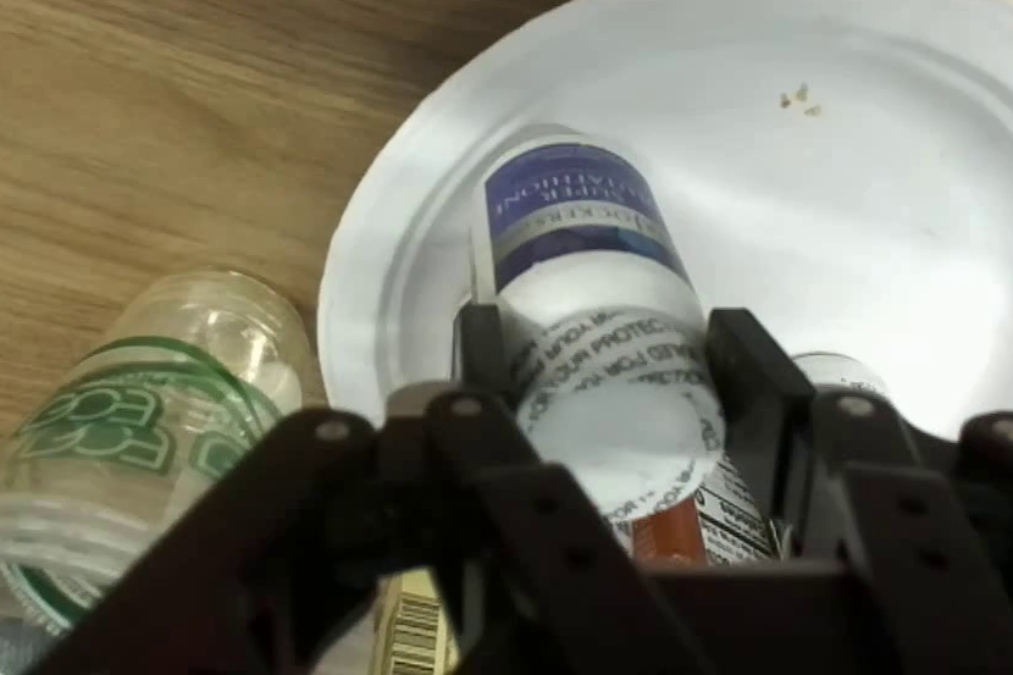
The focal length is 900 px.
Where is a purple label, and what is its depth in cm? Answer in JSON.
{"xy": [569, 197], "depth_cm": 19.2}
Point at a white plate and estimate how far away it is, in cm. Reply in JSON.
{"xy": [922, 212], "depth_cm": 23.4}
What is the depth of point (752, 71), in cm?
21.5
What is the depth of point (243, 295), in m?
0.248
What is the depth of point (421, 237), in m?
0.231
